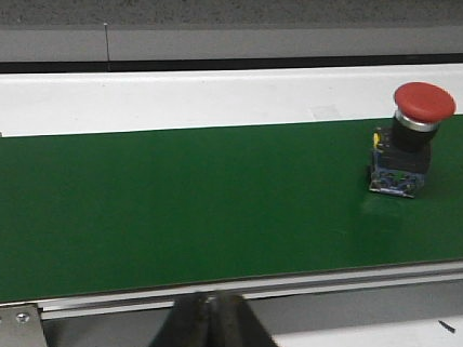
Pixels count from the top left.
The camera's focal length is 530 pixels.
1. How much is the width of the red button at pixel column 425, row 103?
It measures about 3.8 centimeters.
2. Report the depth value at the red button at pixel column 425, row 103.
Looks like 34.8 centimeters.
